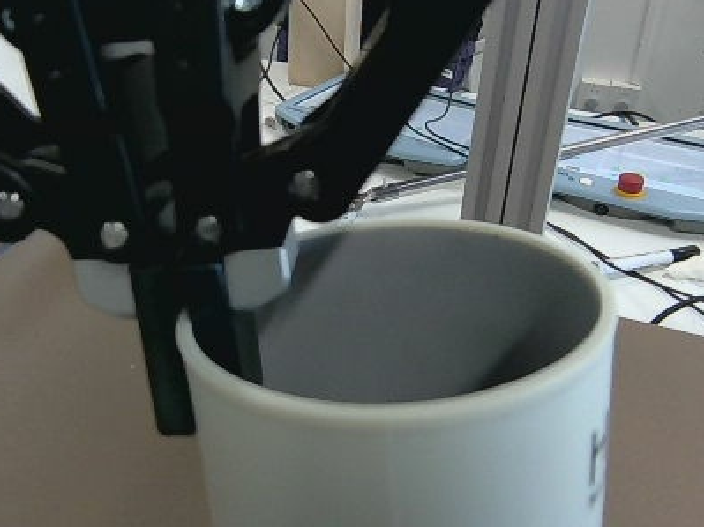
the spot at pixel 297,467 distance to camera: 148 millimetres
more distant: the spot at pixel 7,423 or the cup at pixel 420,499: The spot at pixel 7,423
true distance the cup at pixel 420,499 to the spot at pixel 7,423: 439 millimetres
